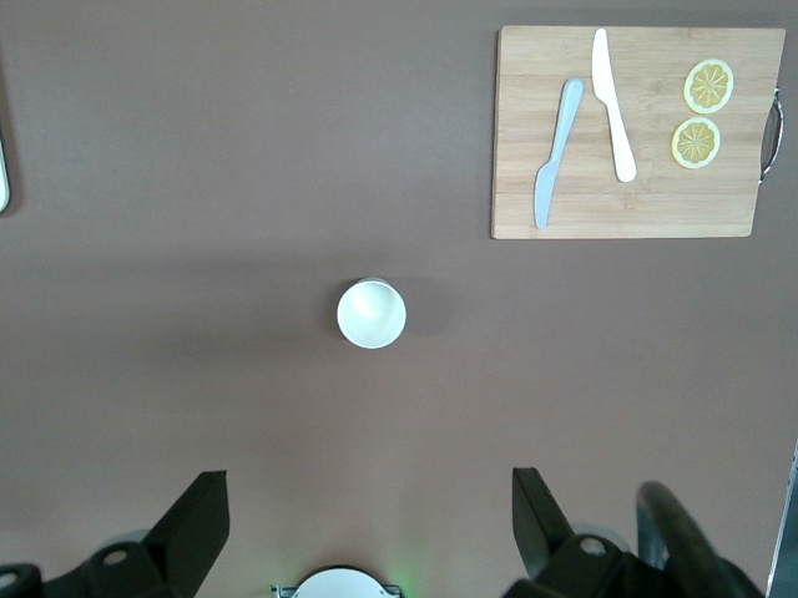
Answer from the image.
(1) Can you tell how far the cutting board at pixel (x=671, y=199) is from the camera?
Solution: 596 mm.
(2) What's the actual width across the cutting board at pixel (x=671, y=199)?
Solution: The cutting board at pixel (x=671, y=199): about 330 mm.
